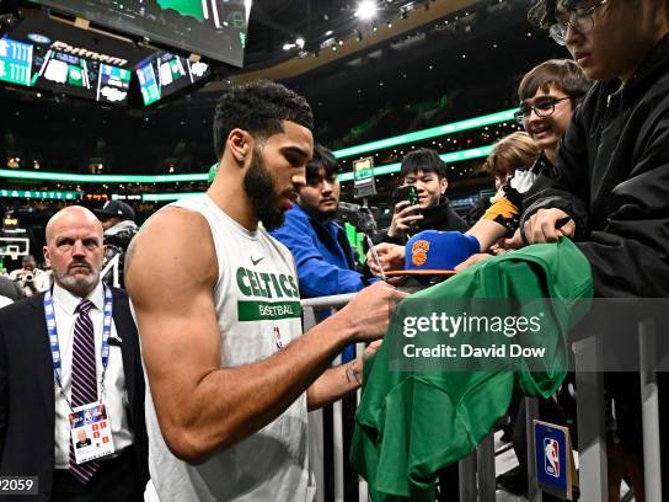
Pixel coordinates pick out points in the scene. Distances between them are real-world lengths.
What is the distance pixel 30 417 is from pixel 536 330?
1978 millimetres

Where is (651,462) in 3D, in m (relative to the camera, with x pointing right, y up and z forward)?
(0.58, -0.39, 1.03)

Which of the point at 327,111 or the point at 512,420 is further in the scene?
the point at 327,111

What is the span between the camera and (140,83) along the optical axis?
31.3ft

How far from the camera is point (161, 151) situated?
2576cm

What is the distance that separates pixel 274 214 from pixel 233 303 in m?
0.31

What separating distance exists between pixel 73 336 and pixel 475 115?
1619 cm

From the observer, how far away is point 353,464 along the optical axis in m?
1.04

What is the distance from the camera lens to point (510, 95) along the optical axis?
15.8 m

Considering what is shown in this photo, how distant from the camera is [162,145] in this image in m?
26.0

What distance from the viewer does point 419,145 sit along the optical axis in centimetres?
1817

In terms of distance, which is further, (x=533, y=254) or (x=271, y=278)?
(x=271, y=278)

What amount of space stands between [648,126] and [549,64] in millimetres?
1197

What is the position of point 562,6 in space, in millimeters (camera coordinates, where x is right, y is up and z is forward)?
(474, 508, 1155)

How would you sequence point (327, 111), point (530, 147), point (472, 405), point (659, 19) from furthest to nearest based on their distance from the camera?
1. point (327, 111)
2. point (530, 147)
3. point (659, 19)
4. point (472, 405)

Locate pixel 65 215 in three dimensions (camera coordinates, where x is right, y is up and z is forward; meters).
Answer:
(-1.29, 0.17, 2.61)

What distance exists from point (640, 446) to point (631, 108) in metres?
0.67

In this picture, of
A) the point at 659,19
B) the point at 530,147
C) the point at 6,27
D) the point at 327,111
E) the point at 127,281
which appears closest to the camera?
the point at 659,19

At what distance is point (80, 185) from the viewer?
76.6 feet

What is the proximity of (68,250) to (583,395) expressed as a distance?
2233mm

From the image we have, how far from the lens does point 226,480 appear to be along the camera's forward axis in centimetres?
135

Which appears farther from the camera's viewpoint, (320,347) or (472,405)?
(320,347)

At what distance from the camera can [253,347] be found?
1.40m
